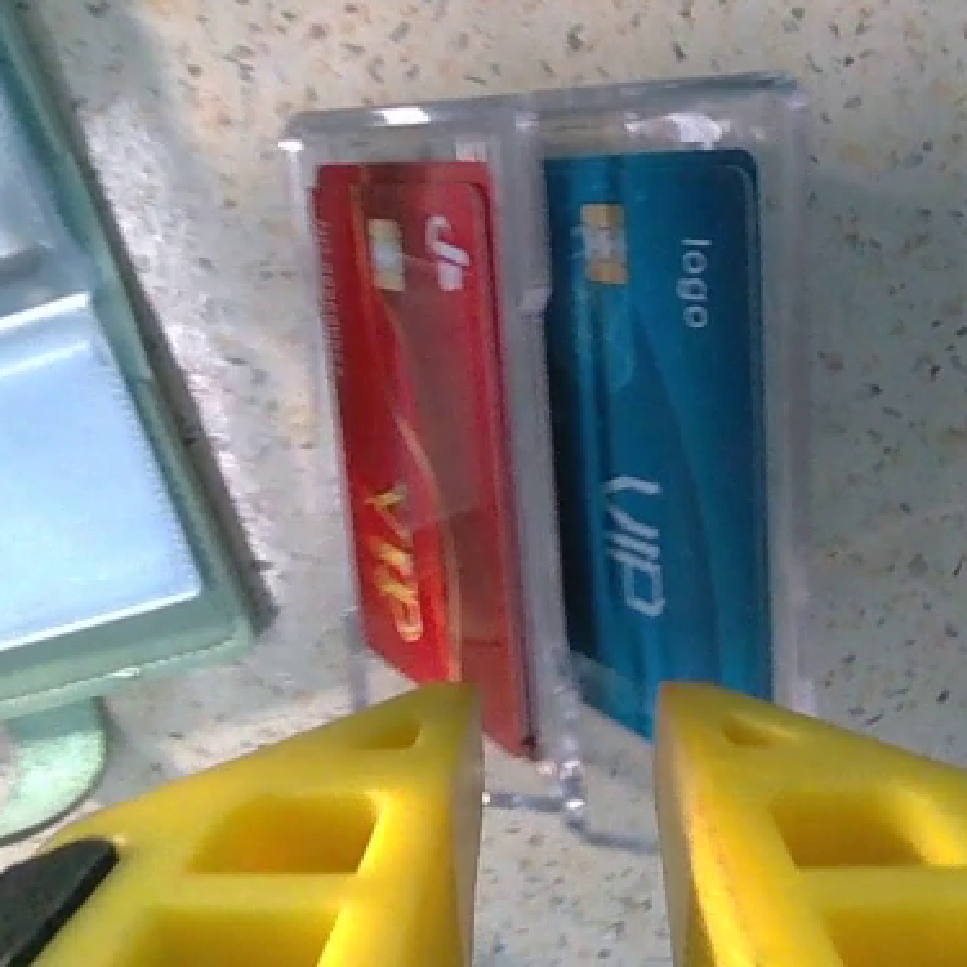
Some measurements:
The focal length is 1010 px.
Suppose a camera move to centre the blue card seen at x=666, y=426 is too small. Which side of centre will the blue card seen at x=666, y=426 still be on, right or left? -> right
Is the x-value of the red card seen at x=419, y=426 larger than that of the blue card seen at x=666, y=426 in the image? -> no
